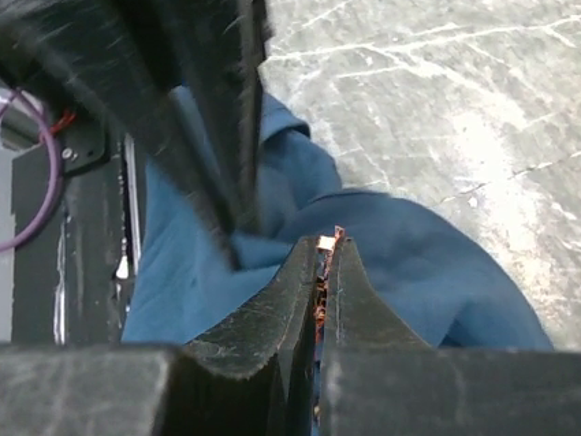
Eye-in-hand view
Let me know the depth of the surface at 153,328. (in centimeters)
The camera is 43.0 centimeters from the surface at 153,328.

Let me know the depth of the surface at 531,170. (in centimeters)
The camera is 36.5 centimeters from the surface at 531,170.

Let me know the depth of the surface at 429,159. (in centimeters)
The camera is 39.9 centimeters from the surface at 429,159.

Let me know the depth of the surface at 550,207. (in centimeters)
The camera is 35.2 centimeters from the surface at 550,207.

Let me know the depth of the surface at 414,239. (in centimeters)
The camera is 23.3 centimeters from the surface at 414,239.

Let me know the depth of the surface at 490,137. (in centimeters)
The camera is 38.5 centimeters from the surface at 490,137.

